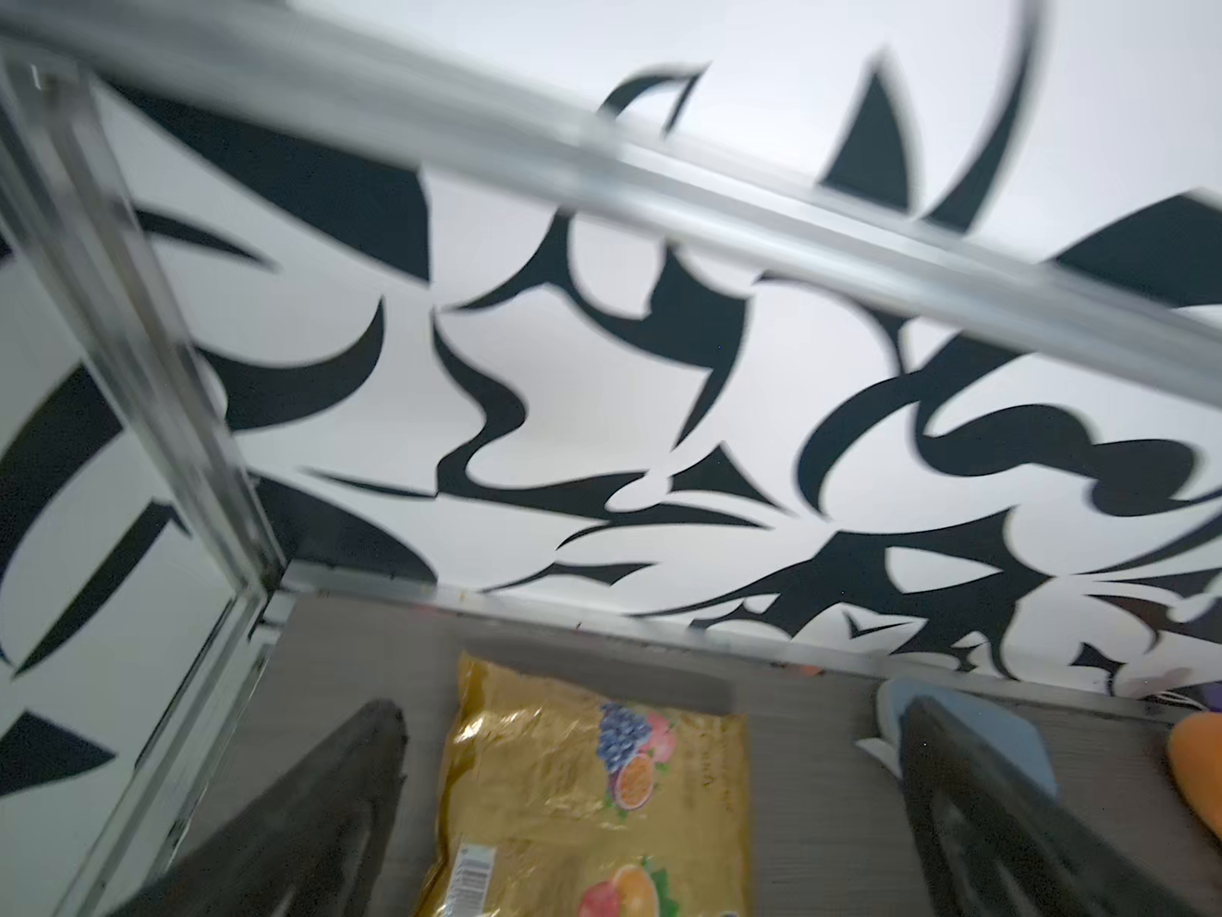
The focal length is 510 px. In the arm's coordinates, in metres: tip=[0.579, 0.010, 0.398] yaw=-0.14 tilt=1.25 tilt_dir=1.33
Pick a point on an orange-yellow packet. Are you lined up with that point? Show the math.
Orange-yellow packet: at (594, 794)
Going straight down, the gripper lands at: (495, 899)
Offset right in the picture ≈ 0.060 m
Offset up in the picture ≈ 0.056 m
Picture right, in the arm's axes = (cos(yaw), sin(yaw)) = (cos(-0.14), sin(-0.14)) = (0.990, -0.140)
Picture up, in the arm's axes = (-sin(yaw), cos(yaw)) = (0.140, 0.990)
Move = offset right * picture right + offset up * picture up = 0.060 * (0.990, -0.140) + 0.056 * (0.140, 0.990) = (0.067, 0.047) m
Target = tip + move = (0.579, 0.010) + (0.067, 0.047) = (0.646, 0.057) m
Length of the move = sqrt(0.067^2 + 0.047^2) = 0.082 m
Lined up (within 0.02 m)? 0.082 >= 0.02, so no
